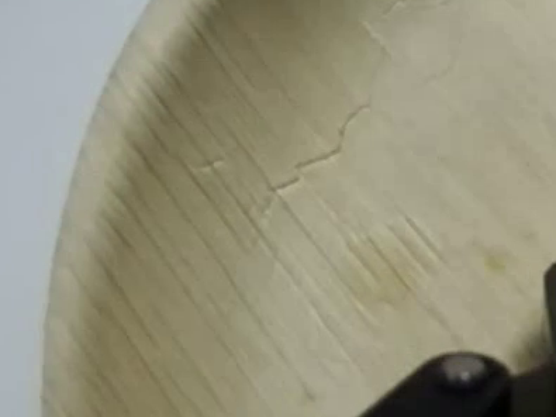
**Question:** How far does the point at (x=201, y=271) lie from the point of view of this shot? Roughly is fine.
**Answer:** 18 centimeters

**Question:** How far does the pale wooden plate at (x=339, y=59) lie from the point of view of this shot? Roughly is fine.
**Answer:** 18 centimeters

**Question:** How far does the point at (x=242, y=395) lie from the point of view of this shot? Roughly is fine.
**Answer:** 18 centimeters

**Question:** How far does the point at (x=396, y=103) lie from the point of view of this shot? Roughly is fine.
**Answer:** 18 centimeters

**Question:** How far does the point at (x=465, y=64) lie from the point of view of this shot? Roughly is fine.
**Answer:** 18 centimeters

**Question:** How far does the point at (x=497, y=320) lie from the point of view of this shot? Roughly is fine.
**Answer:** 18 centimeters

